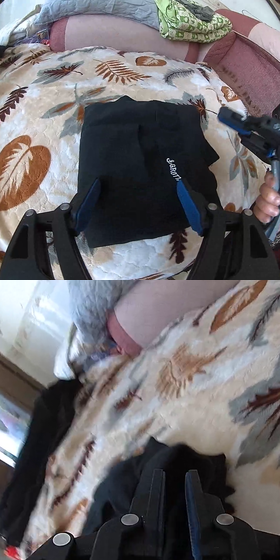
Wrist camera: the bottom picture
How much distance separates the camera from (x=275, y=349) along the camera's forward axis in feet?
0.701

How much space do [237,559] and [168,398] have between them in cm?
31.7

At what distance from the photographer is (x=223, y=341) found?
1.049 ft

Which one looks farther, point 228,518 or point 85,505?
point 85,505

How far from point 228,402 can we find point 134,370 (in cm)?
40.0

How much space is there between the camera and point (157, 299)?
57.2 cm

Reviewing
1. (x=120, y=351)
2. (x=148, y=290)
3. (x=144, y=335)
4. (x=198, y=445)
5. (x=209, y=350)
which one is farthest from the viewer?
(x=120, y=351)

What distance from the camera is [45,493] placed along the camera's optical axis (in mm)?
599

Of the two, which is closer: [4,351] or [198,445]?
[198,445]

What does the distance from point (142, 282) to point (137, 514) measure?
662 millimetres

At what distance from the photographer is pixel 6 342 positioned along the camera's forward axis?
4.304 ft

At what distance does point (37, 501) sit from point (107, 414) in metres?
0.414

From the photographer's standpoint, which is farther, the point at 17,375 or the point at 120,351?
the point at 17,375

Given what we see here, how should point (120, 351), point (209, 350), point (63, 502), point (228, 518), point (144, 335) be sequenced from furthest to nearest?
1. point (120, 351)
2. point (144, 335)
3. point (63, 502)
4. point (209, 350)
5. point (228, 518)

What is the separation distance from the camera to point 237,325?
312mm

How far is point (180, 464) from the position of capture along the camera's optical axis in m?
0.167

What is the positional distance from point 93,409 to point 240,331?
47.0cm

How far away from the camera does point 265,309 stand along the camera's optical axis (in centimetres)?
27.0

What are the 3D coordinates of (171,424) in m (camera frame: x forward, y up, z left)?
(0.311, -0.006, -0.044)

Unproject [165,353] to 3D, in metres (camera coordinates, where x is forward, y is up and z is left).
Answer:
(0.486, 0.151, -0.057)

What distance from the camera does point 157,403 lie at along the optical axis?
379 mm

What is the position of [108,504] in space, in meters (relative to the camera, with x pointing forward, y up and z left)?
(0.216, -0.087, 0.035)

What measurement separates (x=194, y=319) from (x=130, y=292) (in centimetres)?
26.7
